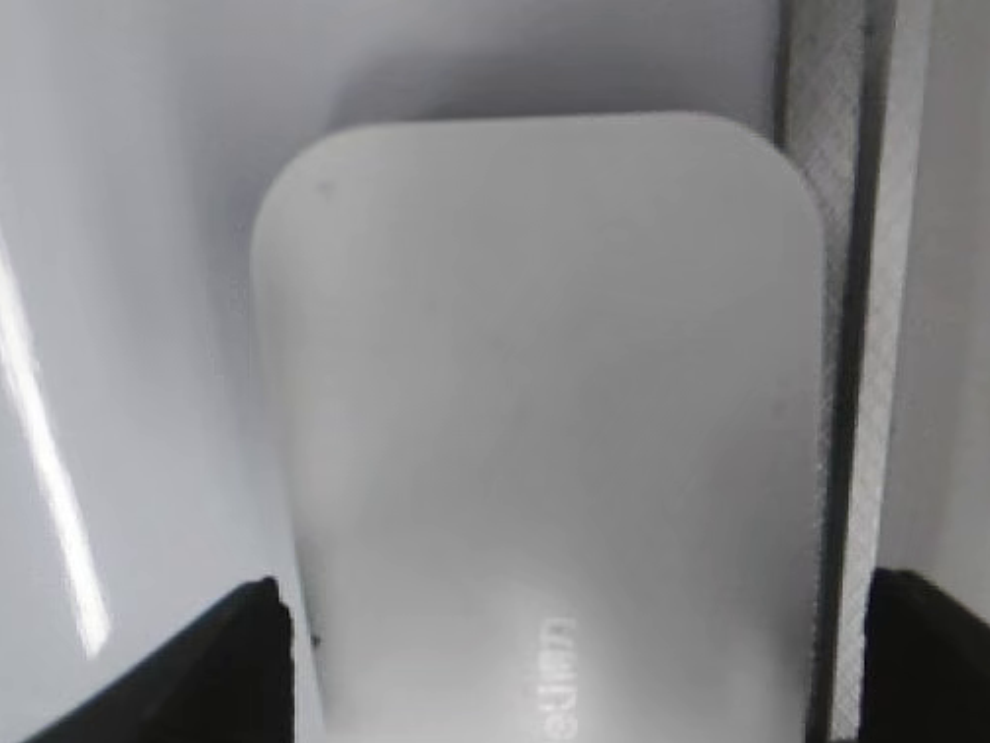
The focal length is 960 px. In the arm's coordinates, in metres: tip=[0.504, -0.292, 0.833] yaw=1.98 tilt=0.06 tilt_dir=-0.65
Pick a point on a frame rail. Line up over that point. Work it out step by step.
Frame rail: pixel (851, 295)
Going straight down, the gripper lands at: (572, 638)
Offset right in the picture: about 0.037 m
Offset up in the picture: about 0.036 m
Picture right, in the arm's axes = (cos(yaw), sin(yaw)) = (cos(1.98), sin(1.98)) = (-0.398, 0.917)
Picture up, in the arm's axes = (-sin(yaw), cos(yaw)) = (-0.917, -0.398)
Move = offset right * picture right + offset up * picture up = 0.037 * (-0.398, 0.917) + 0.036 * (-0.917, -0.398) = (-0.048, 0.020) m
New position = tip + move = (0.504, -0.292) + (-0.048, 0.020) = (0.456, -0.272) m
Length of the move = sqrt((-0.048)^2 + 0.020^2) = 0.052 m
Lined up to begin with (within 0.02 m)? 0.052 >= 0.02, so no
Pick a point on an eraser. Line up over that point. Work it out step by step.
Eraser: pixel (549, 531)
Going straight down, the gripper lands at: (572, 638)
Offset right in the picture: about -0.003 m
Offset up in the picture: about 0.016 m
Picture right, in the arm's axes = (cos(yaw), sin(yaw)) = (cos(1.98), sin(1.98)) = (-0.398, 0.917)
Picture up, in the arm's axes = (-sin(yaw), cos(yaw)) = (-0.917, -0.398)
Move = offset right * picture right + offset up * picture up = -0.003 * (-0.398, 0.917) + 0.016 * (-0.917, -0.398) = (-0.013, -0.009) m
New position = tip + move = (0.504, -0.292) + (-0.013, -0.009) = (0.491, -0.301) m
Length of the move = sqrt((-0.013)^2 + (-0.009)^2) = 0.016 m
Lined up to begin with (within 0.02 m)? 0.016 < 0.02, so yes
